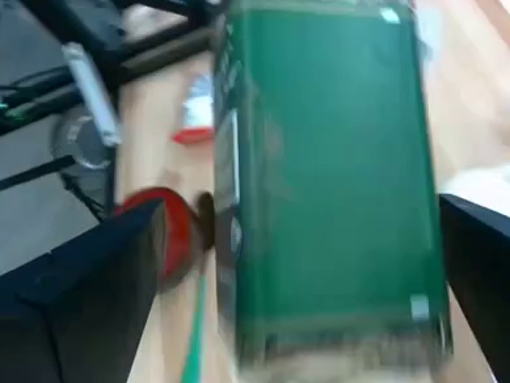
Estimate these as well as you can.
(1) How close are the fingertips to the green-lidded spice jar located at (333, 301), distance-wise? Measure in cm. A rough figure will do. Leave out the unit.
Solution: 4
